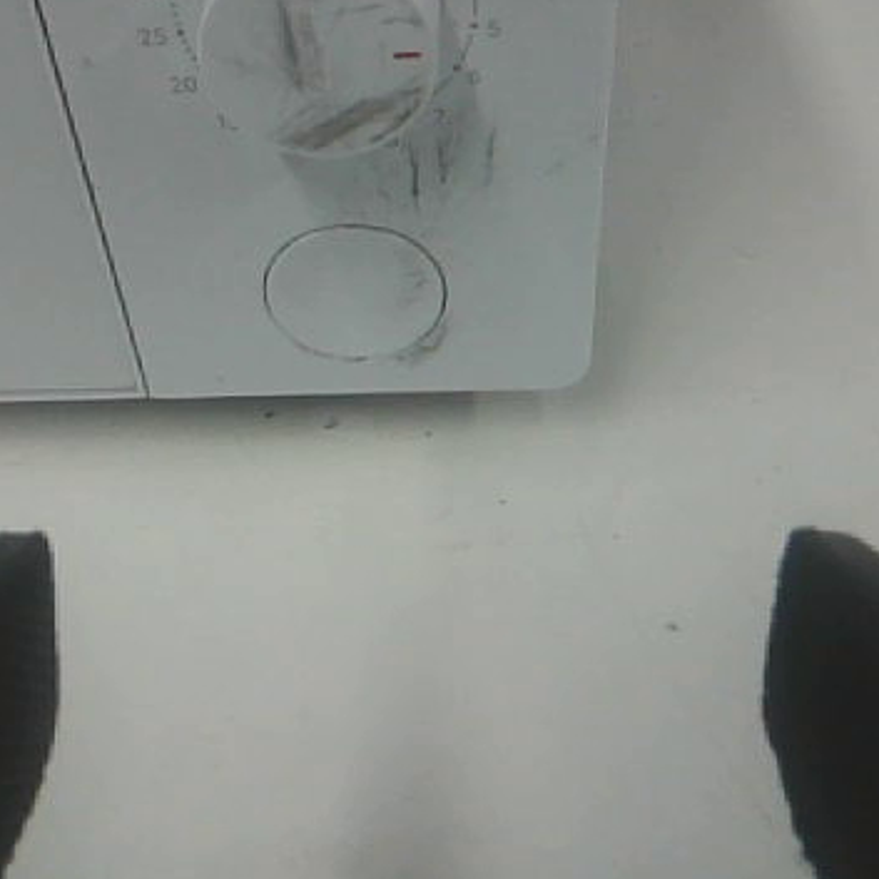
Suppose the planner flips the frame vertically. Which side, left or right, holds the microwave @ (56, 73)?
Left
Once the picture is rotated 180 degrees, which would have the larger top-origin y pixel value, the round button @ (354, 295) or the numbered dial?
The numbered dial
